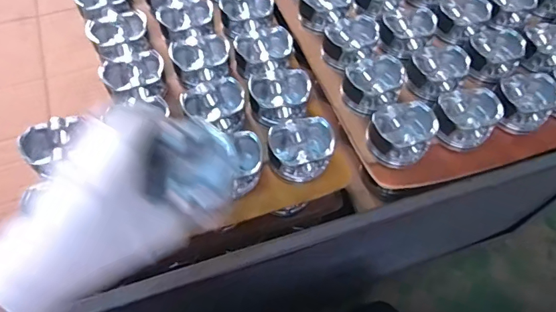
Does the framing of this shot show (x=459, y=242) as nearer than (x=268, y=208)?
No

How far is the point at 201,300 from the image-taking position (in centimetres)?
101.1

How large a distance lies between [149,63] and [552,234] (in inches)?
50.06

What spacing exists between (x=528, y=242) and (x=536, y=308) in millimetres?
195

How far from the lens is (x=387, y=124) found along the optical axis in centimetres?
56.1

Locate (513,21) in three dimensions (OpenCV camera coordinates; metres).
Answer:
(0.371, -0.212, 0.672)

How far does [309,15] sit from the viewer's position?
0.670m

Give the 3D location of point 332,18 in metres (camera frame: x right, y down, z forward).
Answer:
(0.085, -0.215, 0.665)

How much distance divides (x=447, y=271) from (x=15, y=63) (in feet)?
3.535

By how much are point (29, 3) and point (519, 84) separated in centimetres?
76.4

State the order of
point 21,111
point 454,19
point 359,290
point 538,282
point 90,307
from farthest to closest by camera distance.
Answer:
point 538,282
point 359,290
point 454,19
point 21,111
point 90,307

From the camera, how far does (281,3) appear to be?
716 millimetres

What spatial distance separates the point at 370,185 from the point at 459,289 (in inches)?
27.10

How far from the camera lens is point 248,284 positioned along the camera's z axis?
39.13 inches

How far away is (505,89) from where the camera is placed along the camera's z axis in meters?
0.586

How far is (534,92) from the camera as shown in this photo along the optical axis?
1.941ft

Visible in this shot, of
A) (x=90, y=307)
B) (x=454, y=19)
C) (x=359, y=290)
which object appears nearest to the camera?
(x=90, y=307)

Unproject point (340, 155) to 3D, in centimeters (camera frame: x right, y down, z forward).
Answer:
(8.6, 0.0, 58.7)

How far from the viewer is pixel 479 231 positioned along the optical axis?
3.019ft

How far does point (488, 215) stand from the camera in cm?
85.5

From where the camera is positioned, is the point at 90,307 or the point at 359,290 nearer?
the point at 90,307

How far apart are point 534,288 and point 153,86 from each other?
45.98 inches

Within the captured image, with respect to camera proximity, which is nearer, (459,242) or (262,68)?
(262,68)
